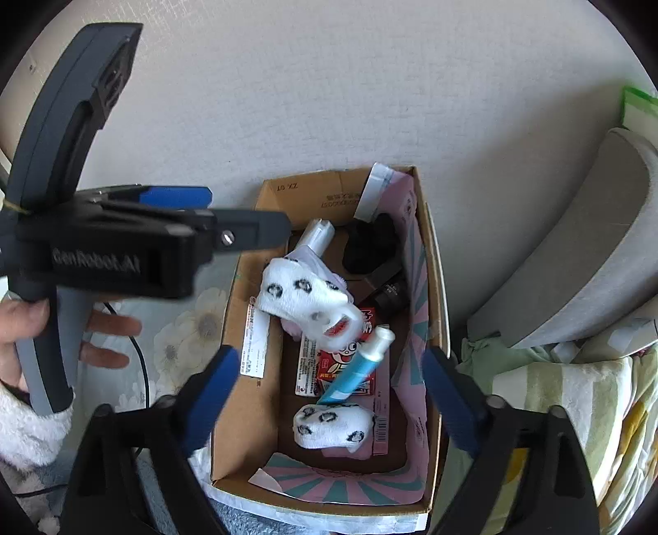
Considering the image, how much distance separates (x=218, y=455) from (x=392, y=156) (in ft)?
1.053

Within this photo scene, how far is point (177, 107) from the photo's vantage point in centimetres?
18.9

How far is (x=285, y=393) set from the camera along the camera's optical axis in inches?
9.98

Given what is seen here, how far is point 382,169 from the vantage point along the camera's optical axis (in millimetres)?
248

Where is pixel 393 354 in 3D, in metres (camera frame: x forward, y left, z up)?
(0.250, -0.066, -0.083)

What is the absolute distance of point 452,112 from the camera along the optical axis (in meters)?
0.181

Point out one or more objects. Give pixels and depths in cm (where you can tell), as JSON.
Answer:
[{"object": "open cardboard box", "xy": [242, 416], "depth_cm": 18.8}, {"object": "red snack packet", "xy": [344, 357]}, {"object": "black cable", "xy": [144, 370]}]

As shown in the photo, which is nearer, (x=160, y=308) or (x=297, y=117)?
(x=297, y=117)

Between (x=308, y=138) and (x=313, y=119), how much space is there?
0.99 inches

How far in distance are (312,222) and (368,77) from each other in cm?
18.4

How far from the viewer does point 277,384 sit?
0.251 m

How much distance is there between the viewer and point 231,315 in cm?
20.4

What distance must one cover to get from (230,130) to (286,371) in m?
0.271

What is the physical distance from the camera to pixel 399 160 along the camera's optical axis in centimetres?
24.1

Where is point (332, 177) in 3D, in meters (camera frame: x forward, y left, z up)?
(0.269, -0.003, 0.109)

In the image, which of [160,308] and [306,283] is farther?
[160,308]

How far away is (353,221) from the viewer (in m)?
0.316

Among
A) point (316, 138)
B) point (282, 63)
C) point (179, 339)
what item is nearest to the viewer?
point (282, 63)
